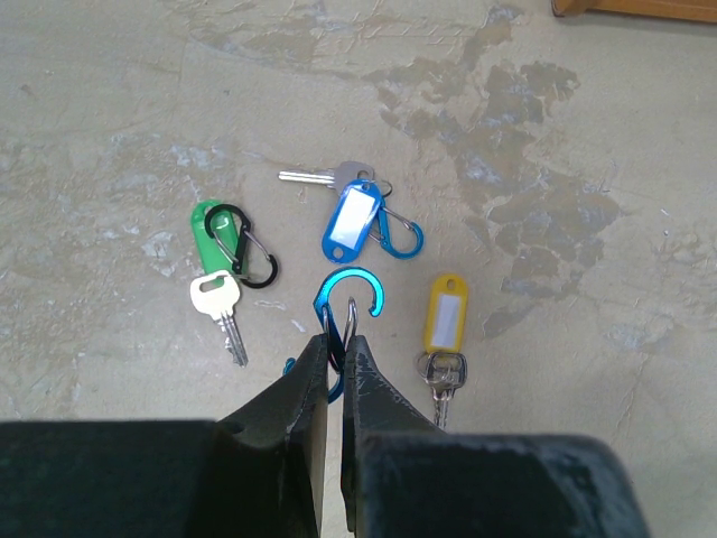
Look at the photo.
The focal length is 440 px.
1. Is pulling the yellow-tagged key seen at (449, 290) to the right in the photo a way to move it away from the green-tagged key seen at (215, 262)?
Yes.
2. After rotating the image 180 degrees, would the blue-tagged key seen at (360, 202) be shown lower than the yellow-tagged key seen at (449, 290)?
Yes.
3. A crop window starts centred on the image; to move it farther from the green-tagged key seen at (215, 262), should it slide right or left?
Right.
4. If you crop this photo a little at a time from the top edge, which of the blue-tagged key seen at (360, 202) or the yellow-tagged key seen at (449, 290) gets cut off first?
The blue-tagged key.
